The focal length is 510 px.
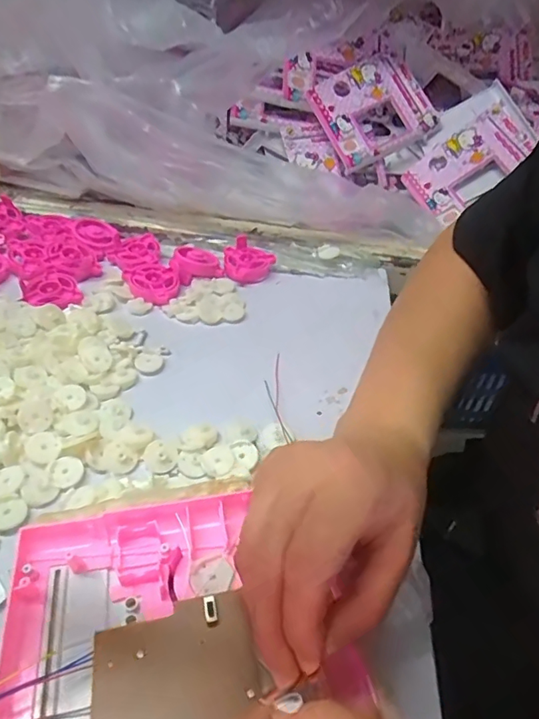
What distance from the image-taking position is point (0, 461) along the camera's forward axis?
0.339 metres

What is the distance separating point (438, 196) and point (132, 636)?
0.562 m

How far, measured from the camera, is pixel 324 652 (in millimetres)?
199

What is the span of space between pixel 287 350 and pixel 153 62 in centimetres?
34.1

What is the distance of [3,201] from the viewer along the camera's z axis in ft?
1.824

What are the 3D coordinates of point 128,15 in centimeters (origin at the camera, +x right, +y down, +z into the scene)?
(-13.8, -33.4, 49.2)

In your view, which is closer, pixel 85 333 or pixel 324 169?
pixel 85 333

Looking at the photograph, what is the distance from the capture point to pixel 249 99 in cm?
62.3

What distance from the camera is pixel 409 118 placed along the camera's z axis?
0.619 m

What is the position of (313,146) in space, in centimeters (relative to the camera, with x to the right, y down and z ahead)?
(5.5, -26.3, 62.4)

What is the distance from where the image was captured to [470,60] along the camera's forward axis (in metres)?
0.695

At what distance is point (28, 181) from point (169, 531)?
0.491 m

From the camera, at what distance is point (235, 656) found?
0.769ft

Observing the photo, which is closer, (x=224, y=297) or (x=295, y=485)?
(x=295, y=485)

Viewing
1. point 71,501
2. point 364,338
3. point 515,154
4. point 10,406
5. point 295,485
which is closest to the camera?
point 295,485

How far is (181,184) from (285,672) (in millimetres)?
462

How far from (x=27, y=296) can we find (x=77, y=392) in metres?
0.138

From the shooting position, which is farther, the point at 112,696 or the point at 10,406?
the point at 10,406

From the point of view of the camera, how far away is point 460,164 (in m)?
0.604

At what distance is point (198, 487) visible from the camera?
29.8 cm

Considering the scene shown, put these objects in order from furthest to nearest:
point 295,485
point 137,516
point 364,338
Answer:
point 364,338 > point 137,516 > point 295,485

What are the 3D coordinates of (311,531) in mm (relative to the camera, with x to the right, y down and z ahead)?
(17, 69, 202)

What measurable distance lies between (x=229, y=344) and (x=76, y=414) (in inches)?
5.73
